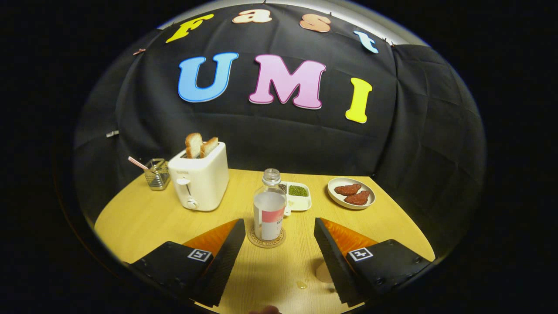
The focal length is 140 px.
Along the viewing direction, how far away is the round brown coaster (centimeters)?
26.0
Judging from the image, how far is the round brown coaster at (268, 244) from the small white dish at (336, 182) (centimeters)?
39.0
From this photo, how wide is the bottle (centimeters)?
5.2
Compare the depth of the small white dish at (336, 182) and the white toaster. Which is farther?
small white dish
